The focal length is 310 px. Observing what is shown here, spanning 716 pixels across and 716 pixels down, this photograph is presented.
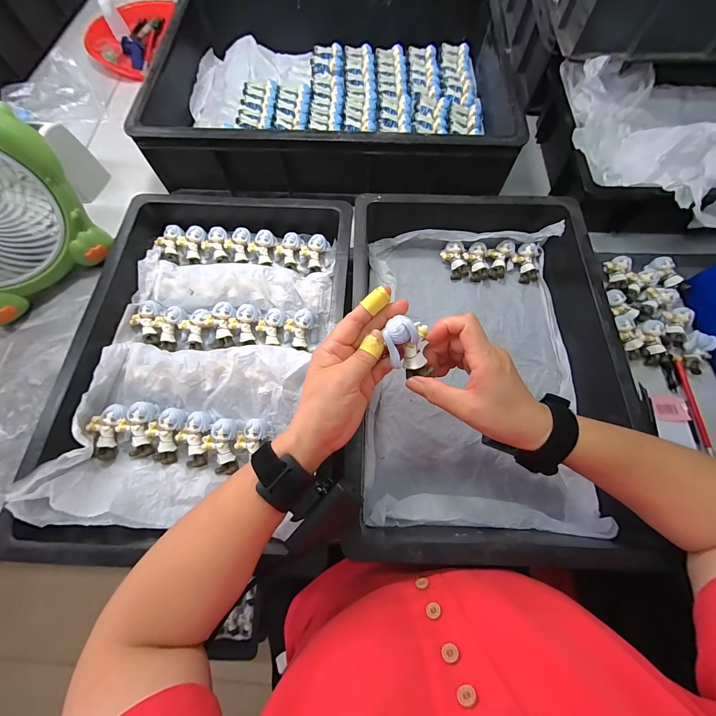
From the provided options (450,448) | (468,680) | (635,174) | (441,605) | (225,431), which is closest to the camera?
(468,680)

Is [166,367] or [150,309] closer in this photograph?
[166,367]

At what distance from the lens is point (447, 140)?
437mm

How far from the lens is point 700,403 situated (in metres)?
0.391

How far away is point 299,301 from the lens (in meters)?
0.428

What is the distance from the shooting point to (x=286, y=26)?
60.2cm

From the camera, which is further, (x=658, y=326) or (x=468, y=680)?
(x=658, y=326)

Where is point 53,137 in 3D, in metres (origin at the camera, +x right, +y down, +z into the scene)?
(-0.486, -0.352, 0.492)

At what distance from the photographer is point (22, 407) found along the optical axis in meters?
0.433

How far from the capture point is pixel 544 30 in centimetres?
54.5

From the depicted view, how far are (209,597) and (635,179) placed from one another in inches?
29.23

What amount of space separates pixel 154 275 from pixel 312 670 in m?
0.466

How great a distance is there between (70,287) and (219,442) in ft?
1.388

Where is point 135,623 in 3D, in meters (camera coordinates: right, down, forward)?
(-0.153, 0.183, 0.213)

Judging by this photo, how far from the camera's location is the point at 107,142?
2.022 ft

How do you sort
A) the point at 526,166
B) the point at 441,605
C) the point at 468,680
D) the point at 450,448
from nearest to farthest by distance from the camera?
the point at 468,680 < the point at 441,605 < the point at 450,448 < the point at 526,166

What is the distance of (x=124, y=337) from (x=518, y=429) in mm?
477

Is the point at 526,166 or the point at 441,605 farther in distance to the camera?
the point at 526,166

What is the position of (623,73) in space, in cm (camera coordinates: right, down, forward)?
(44.4, -47.6, 51.6)

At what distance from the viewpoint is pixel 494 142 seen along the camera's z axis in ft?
1.419

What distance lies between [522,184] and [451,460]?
1.728 ft

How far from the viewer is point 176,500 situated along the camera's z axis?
0.348 meters

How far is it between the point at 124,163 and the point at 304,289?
0.507 meters
